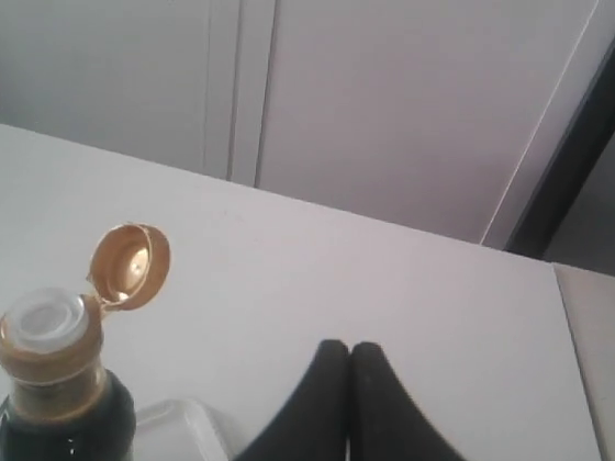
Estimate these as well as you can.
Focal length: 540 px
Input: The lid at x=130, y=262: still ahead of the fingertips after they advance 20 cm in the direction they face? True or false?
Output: False
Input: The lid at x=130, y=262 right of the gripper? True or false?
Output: False
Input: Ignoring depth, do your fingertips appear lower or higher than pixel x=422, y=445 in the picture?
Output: Higher
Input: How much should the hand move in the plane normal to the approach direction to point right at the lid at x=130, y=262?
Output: Left 10.0 cm; down 2.6 cm
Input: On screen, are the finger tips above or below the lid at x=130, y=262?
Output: Below
